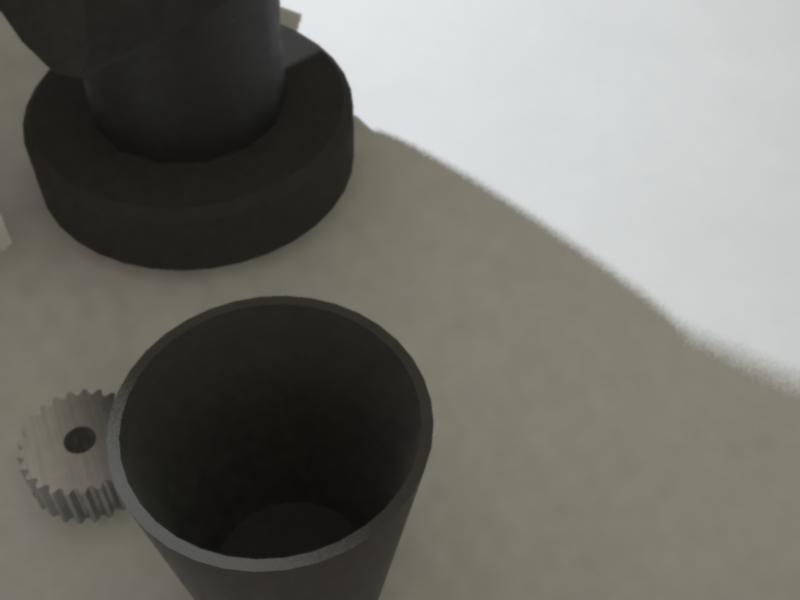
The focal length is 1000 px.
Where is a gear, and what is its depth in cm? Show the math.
Location: (60, 462)
Edge pixels: (63, 399), (74, 517)
Apparent span = √((74 − 63)² + (517 − 399)²) = 119 px
Physical span ≈ 4.0 cm
Depth = focal length × physical span / apparent span = 1000 × 4.0 / 119 = 33.6 cm
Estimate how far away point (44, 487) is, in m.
0.319
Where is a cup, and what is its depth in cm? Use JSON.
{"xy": [273, 449], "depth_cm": 31.4}
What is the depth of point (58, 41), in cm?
33.1
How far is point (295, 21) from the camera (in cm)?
51.5
